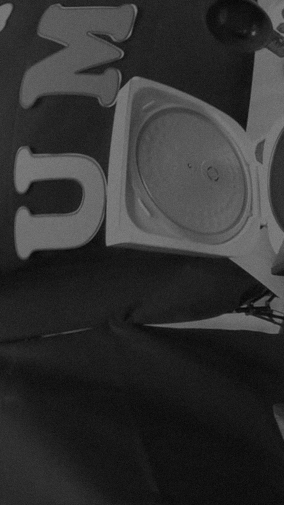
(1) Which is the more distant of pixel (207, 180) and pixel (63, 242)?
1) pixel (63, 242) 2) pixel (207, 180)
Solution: 1) pixel (63, 242)
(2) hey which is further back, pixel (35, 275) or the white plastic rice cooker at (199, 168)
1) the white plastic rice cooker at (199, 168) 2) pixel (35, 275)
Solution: 2) pixel (35, 275)
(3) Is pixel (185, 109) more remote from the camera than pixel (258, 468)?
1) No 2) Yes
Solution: 1) No
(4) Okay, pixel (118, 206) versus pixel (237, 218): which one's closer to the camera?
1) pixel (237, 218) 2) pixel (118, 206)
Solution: 2) pixel (118, 206)
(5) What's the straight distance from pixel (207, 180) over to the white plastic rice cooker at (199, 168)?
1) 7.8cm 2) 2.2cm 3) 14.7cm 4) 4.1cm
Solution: 2) 2.2cm
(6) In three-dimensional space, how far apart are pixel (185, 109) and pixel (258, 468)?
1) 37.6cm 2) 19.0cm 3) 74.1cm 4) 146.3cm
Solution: 3) 74.1cm
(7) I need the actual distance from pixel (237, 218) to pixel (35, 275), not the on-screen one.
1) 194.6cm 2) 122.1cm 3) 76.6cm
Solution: 3) 76.6cm
